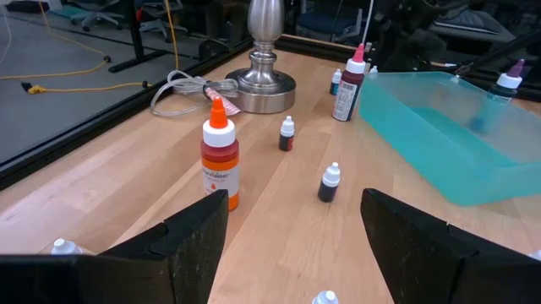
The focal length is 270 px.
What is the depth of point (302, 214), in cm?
29.2
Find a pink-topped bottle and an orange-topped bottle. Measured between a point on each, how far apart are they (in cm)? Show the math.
Pink-topped bottle: at (352, 78), depth ≈ 41.2 cm
Orange-topped bottle: at (218, 143), depth ≈ 23.2 cm
Gap across the image ≈ 19.6 cm
Depth gap = 41.2 - 23.2 = 18.0 cm
Total distance = √(gap across the image² + depth gap²) = √(19.6² + 18.0²) = 26.6 cm
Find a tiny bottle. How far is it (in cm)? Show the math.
Pixel: (288, 125)
Opposite edges: (284, 151), (289, 115)
Apparent span = √((289 - 284)² + (151 - 115)²) = 36 px
Real span ≈ 4.9 cm
Depth = focal length × real span / apparent span = 270 × 4.9 / 36 = 36.8 cm
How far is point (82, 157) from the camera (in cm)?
33.2
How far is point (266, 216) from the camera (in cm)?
28.4
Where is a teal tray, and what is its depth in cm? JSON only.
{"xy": [465, 136], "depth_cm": 47.1}
